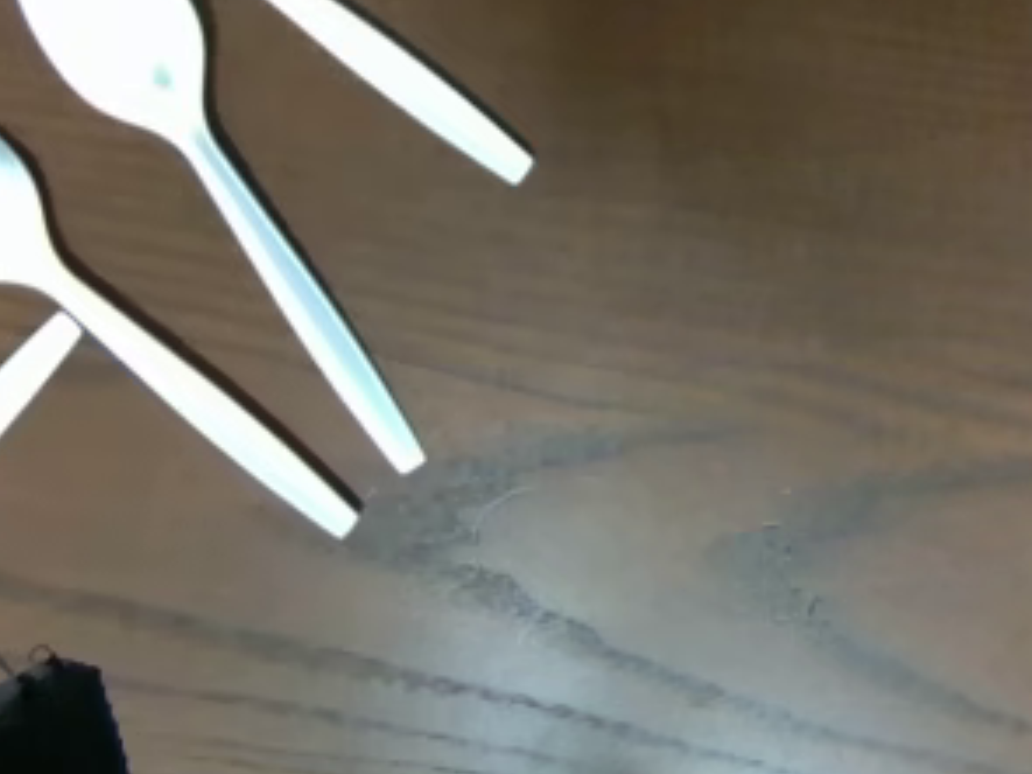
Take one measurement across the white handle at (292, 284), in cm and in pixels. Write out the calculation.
Real size ≈ 10.1 cm
Opposite edges: (193, 135), (414, 467)
Size in the image = √((414 - 193)² + (467 - 135)²) = 399 px
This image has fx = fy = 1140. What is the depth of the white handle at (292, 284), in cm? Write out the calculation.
Depth = focal length × real size / size in the image = 1140 × 10.1 / 399 = 28.9 cm
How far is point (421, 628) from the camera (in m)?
0.295
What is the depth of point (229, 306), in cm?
29.2
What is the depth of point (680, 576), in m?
0.292
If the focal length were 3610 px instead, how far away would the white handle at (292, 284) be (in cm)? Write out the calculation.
Depth = focal length × real size / size in the image = 3610 × 10.1 / 399 = 91.4 cm
